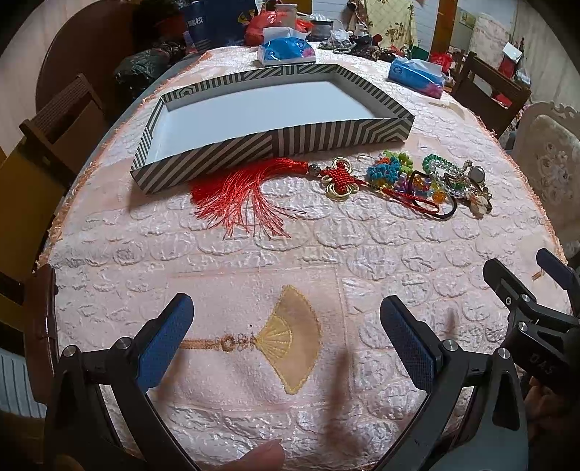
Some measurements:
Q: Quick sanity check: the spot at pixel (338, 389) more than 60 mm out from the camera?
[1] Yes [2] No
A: [1] Yes
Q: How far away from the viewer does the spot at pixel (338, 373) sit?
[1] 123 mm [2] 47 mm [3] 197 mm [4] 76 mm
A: [1] 123 mm
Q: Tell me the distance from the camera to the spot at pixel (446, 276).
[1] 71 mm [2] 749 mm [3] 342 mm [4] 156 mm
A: [4] 156 mm
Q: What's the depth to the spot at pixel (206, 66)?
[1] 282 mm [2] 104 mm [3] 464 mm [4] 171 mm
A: [3] 464 mm
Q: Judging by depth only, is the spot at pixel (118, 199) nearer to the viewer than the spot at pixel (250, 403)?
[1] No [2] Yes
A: [1] No
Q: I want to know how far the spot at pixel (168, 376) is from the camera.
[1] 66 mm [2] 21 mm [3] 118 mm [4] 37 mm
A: [3] 118 mm
